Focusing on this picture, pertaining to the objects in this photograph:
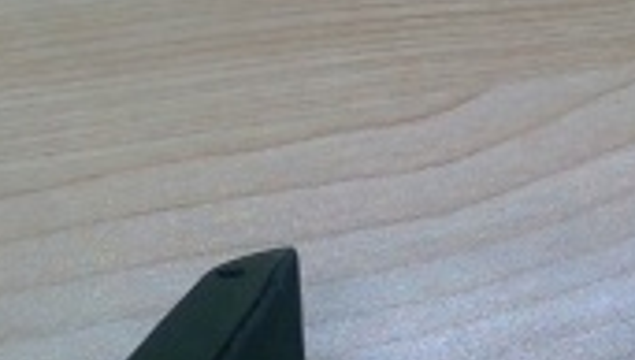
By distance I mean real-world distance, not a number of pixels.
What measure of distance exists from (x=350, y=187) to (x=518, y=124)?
0.030 m

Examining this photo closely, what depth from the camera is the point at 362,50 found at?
147 millimetres

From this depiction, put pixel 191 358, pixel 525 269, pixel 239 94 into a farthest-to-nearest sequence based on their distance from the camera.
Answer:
pixel 239 94, pixel 525 269, pixel 191 358

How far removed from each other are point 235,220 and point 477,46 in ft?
0.172

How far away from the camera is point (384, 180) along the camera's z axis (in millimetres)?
130

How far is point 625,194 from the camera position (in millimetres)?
122

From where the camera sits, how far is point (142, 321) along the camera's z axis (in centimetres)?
12.3

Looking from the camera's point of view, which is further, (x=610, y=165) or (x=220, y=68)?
(x=220, y=68)

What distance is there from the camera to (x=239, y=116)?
0.466 feet

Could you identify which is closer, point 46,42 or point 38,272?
point 38,272

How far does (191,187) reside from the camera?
13.5 cm

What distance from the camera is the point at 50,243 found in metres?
0.133

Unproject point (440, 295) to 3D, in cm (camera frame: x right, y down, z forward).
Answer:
(1.8, 1.7, 11.8)

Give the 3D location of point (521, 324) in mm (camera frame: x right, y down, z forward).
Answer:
(29, 21, 113)

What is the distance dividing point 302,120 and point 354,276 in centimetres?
3.1

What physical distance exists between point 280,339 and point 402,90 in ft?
0.215

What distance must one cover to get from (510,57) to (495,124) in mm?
15

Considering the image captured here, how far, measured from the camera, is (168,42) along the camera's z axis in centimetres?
15.4

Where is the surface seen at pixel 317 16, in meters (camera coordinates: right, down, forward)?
(0.001, -0.029, 0.153)

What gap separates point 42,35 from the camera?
0.521 feet

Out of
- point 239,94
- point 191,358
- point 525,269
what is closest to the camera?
point 191,358

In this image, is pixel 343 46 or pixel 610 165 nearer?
pixel 610 165

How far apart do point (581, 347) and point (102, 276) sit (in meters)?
0.072
